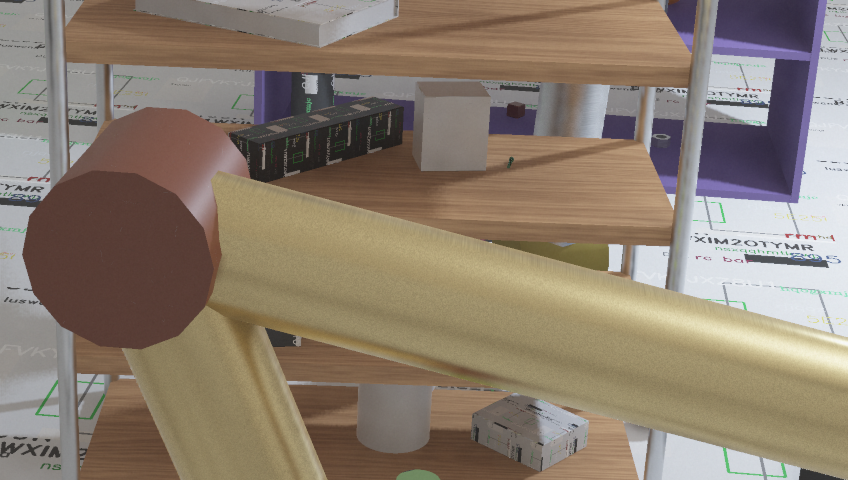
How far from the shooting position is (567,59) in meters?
1.348

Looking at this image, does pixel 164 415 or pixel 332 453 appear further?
pixel 332 453

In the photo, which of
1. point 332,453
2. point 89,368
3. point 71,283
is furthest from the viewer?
point 332,453

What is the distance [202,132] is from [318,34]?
0.463 meters

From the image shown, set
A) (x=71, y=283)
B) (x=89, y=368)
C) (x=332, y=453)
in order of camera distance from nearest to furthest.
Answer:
(x=71, y=283)
(x=89, y=368)
(x=332, y=453)

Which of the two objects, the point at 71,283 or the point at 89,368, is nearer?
the point at 71,283

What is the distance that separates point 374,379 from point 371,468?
14.3 centimetres

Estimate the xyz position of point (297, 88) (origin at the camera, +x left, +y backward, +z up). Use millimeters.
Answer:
(179, -2347, 215)

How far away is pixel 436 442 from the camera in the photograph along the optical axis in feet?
5.262

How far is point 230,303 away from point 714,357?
251 millimetres

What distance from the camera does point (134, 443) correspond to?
1573mm

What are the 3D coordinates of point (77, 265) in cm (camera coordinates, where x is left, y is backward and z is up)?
(17.4, -83.3, -1.3)

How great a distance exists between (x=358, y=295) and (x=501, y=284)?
2.90 inches

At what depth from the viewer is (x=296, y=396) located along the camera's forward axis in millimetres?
1678

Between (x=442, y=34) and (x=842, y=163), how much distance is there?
126.4 cm

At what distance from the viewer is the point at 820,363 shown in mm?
858

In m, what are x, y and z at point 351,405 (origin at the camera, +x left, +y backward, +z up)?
(0.073, -1.666, -0.167)

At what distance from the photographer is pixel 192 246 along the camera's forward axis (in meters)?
0.823

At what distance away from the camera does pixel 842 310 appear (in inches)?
78.34

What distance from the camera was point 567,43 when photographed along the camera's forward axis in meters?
1.394

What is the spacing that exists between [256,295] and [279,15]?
1.802ft

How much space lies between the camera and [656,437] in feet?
4.794
